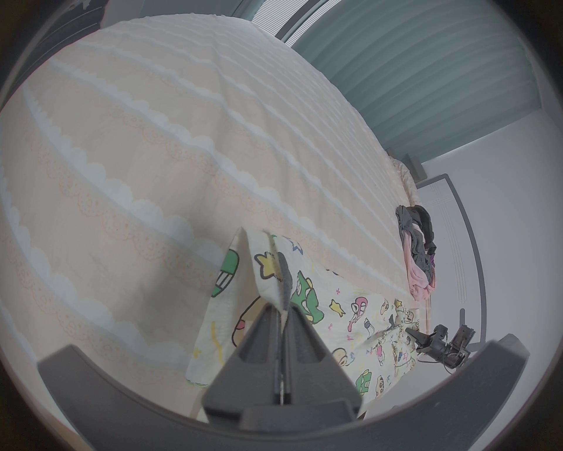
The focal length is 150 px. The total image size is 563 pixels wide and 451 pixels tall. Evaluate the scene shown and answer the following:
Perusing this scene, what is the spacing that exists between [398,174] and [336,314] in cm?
134.6

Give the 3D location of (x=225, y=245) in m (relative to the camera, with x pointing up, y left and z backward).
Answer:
(-0.016, 0.044, -0.116)

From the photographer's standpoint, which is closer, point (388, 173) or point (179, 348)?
point (179, 348)

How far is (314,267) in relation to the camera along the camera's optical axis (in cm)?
15.8

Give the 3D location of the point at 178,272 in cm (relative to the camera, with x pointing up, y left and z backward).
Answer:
(-3.2, 7.0, -8.8)

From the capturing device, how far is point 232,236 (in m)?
0.122

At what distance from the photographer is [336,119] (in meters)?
0.413

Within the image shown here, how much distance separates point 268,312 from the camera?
0.072m

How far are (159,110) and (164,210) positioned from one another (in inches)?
4.37

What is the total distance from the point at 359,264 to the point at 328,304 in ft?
0.402

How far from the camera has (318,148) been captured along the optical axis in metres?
0.261

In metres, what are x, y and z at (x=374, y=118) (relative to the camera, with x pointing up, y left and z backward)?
(0.975, -0.853, -1.063)

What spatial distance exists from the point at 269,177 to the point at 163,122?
123mm

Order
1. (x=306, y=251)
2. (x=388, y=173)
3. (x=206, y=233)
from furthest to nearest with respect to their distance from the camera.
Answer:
(x=388, y=173) → (x=306, y=251) → (x=206, y=233)

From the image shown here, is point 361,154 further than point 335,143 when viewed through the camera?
Yes

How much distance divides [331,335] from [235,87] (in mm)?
353

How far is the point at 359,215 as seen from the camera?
0.283 metres

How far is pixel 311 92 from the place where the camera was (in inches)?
14.78

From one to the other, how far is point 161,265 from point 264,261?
0.070 meters

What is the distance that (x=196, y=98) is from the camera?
132 mm

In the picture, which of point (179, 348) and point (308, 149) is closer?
point (179, 348)

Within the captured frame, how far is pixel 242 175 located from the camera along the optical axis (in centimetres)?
14.4

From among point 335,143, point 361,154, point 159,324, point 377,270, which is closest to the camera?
point 159,324
